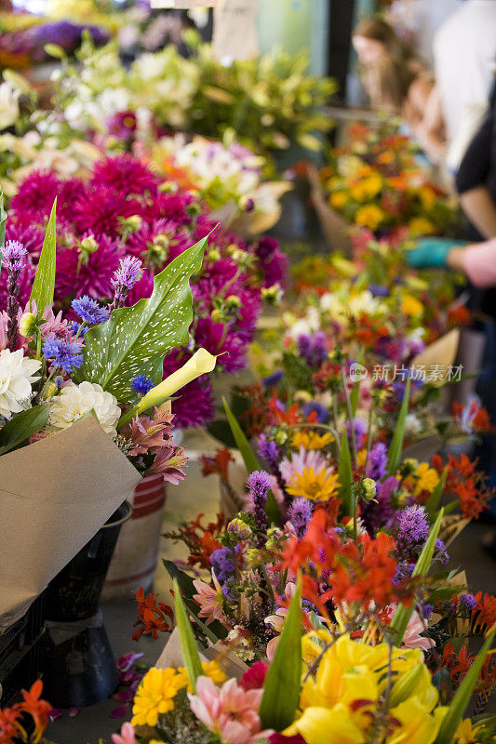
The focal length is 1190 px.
The camera is separated from the teal rubber glove by 3.2m.
The distance from the camera to the red bucket at x=138, y=542 is 2.0m.
Depth comparison of the kraft paper wrapper at x=329, y=217 and the black bucket at x=80, y=625: the farther is the kraft paper wrapper.
The z-distance from the camera to the broad green leaf at x=143, y=330 is 1.7m.
Of the surface at x=303, y=228 and the surface at x=5, y=442, the shallower in depth is the surface at x=5, y=442.
Relative to the camera, the surface at x=5, y=383 sits at a depth of 1.6m.
In camera coordinates, the surface at x=96, y=362 has a depth of 1.7m.
